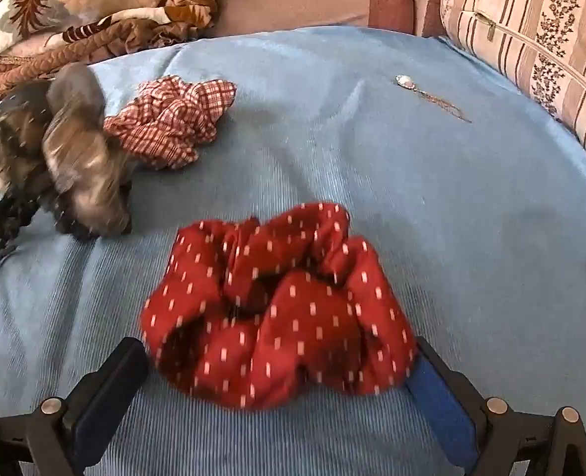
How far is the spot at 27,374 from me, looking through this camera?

Maybe 8.5 centimetres.

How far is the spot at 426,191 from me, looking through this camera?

Maybe 16.0 centimetres.

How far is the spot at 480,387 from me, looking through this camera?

Maybe 9.2 centimetres.

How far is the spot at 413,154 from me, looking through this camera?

Maybe 18.1 centimetres.

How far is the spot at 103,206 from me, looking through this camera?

Maybe 10.6 centimetres.

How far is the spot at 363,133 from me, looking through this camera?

Maybe 19.3 centimetres.

